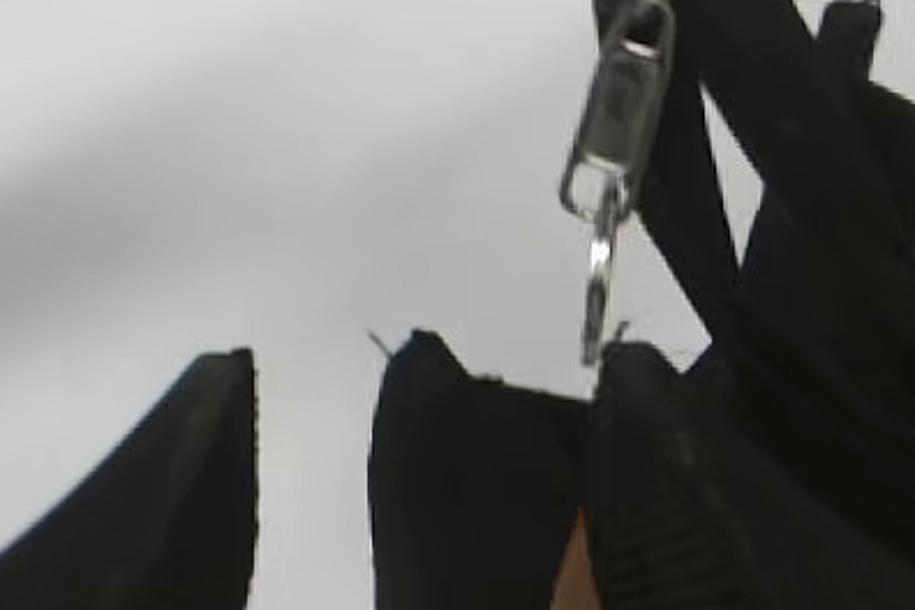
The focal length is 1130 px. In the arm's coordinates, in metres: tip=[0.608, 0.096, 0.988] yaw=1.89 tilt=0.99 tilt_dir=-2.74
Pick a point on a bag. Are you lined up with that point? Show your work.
Bag: pixel (467, 574)
Spot straight below the gripper: (472, 590)
Offset right in the picture ≈ 0.000 m
Offset up in the picture ≈ 0.003 m
Picture right, in the arm's axes = (cos(yaw), sin(yaw)) = (cos(1.89), sin(1.89)) = (-0.314, 0.949)
Picture up, in the arm's axes = (-sin(yaw), cos(yaw)) = (-0.949, -0.314)
Move = offset right × picture right + offset up × picture up = 0.000 × (-0.314, 0.949) + 0.003 × (-0.949, -0.314) = (-0.003, -0.001) m
Target = tip + move = (0.608, 0.096) + (-0.003, -0.001) = (0.605, 0.095) m
Distance to move = √((-0.003)² + (-0.001)²) = 0.003 m
Lined up (within 0.02 m)? 0.003 < 0.02, so yes
